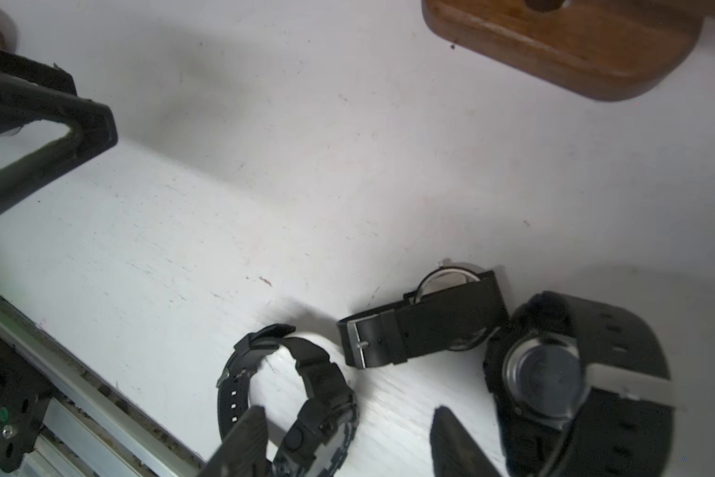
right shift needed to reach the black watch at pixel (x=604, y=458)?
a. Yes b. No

a

